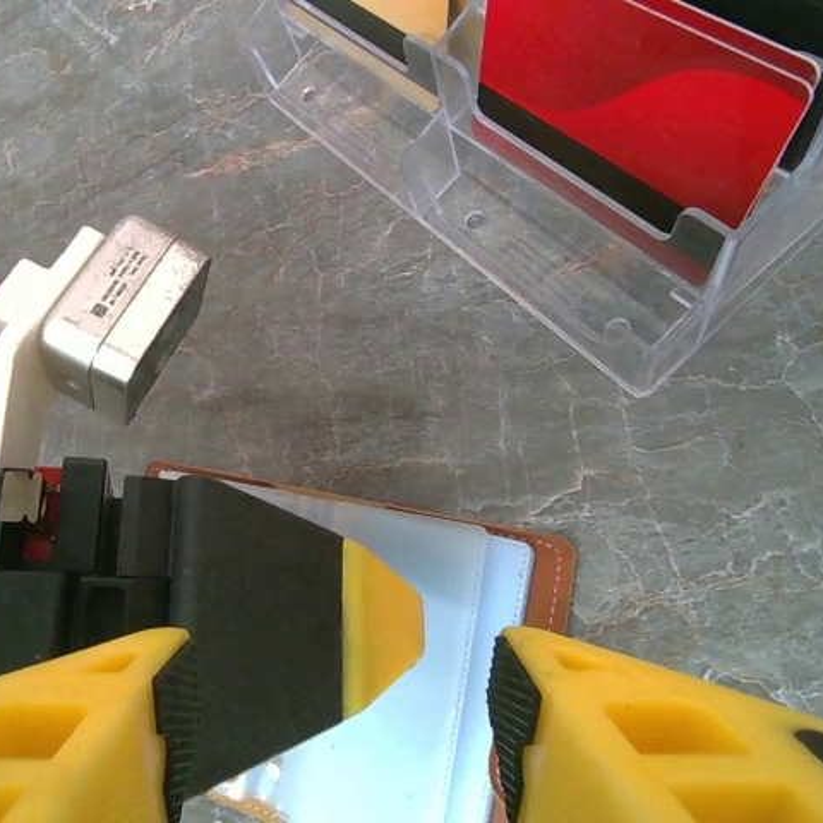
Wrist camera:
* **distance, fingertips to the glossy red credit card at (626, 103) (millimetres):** 141
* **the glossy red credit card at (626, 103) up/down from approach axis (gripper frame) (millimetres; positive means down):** -68
